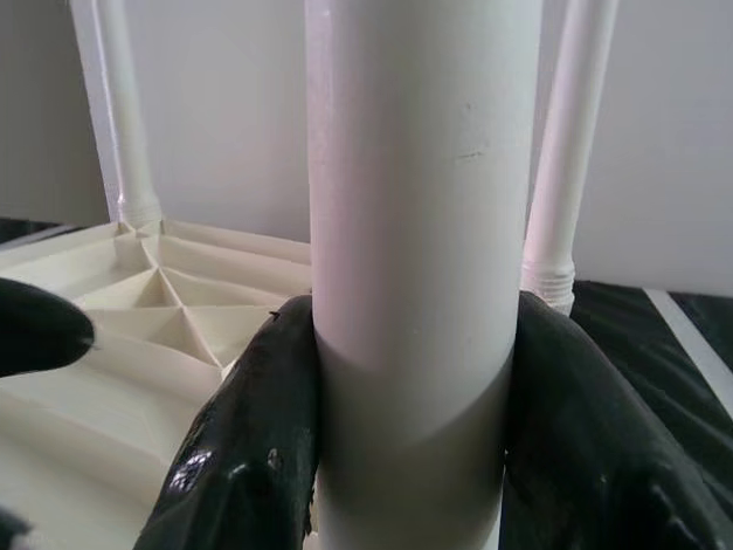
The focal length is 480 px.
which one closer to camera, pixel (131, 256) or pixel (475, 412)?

Pixel (475, 412).

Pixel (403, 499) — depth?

0.07 m.

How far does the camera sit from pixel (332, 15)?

0.06 m.

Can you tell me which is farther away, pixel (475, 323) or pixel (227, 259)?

Pixel (227, 259).

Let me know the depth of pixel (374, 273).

0.06 m.

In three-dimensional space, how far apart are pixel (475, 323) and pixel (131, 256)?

0.45 m.

